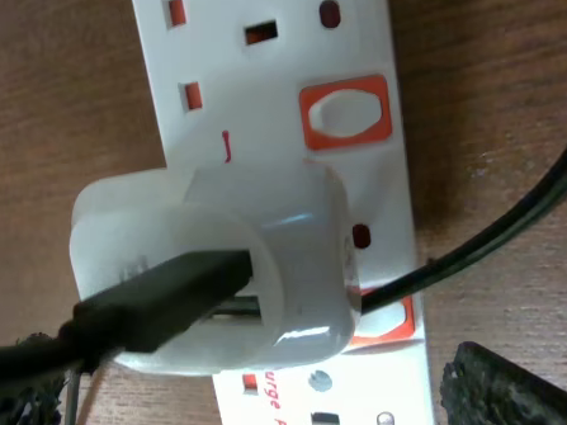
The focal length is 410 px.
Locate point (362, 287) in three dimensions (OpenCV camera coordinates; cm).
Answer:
(2.1, 2.0, 11.0)

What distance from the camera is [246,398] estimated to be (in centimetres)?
12.7

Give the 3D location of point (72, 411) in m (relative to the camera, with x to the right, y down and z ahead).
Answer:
(-0.099, 0.094, 0.187)

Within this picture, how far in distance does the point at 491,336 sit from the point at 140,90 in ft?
0.460

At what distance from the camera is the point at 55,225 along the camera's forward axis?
0.166 metres

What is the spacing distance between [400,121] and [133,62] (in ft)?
0.310

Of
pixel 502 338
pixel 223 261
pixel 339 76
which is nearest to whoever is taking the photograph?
pixel 223 261

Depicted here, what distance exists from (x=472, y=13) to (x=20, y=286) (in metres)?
0.202

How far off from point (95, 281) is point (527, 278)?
11.7 centimetres

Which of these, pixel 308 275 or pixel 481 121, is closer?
pixel 308 275

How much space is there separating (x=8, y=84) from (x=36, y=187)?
4.2 centimetres

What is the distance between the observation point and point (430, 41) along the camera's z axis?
115 millimetres

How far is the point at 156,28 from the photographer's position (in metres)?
0.109

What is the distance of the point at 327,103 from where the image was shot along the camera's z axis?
101 millimetres

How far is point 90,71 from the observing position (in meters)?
0.146

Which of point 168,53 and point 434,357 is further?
point 434,357

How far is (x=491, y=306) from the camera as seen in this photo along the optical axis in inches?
4.99

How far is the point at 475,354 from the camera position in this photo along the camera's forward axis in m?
0.088

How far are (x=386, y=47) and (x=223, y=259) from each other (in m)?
0.064

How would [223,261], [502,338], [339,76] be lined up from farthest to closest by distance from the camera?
[502,338] > [339,76] > [223,261]

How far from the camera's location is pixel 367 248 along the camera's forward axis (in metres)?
0.107

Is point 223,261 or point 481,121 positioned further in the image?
point 481,121

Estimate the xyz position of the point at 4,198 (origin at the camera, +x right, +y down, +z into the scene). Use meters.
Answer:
(-0.122, -0.006, 0.171)
